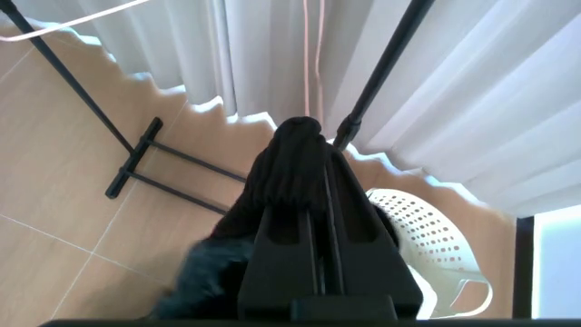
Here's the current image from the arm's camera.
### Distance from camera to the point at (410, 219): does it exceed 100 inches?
nope

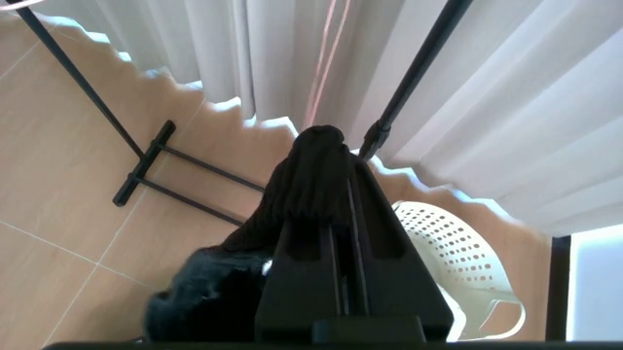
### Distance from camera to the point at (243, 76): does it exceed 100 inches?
nope

